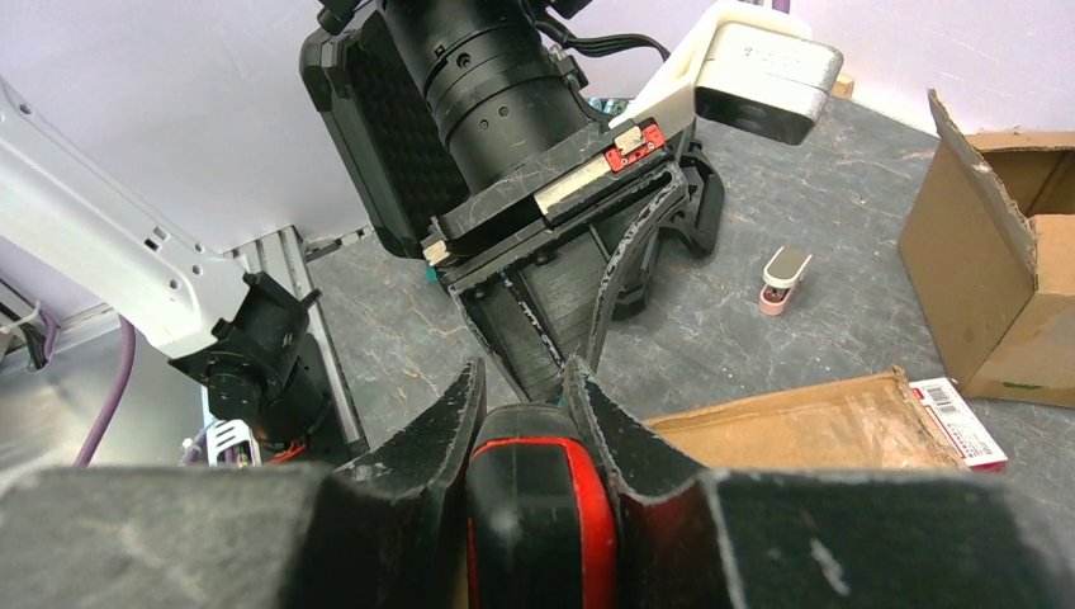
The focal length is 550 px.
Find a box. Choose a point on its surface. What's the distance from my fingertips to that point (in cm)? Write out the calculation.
Where the fingertips would meet: at (528, 368), depth: about 15.0 cm
Box: at (986, 240), depth: about 36.9 cm
Ahead = object depth - fingertip depth = 36.9 - 15.0 = 21.9 cm
Right of the fingertips: about 30.9 cm
Down from the fingertips: about -6.2 cm
Total distance = sqrt(ahead^2 + right^2 + down^2) = sqrt(21.9^2 + 30.9^2 + (-6.2)^2) = 38.4 cm
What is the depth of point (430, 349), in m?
0.528
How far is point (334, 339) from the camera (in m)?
0.558
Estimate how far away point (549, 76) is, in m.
0.214
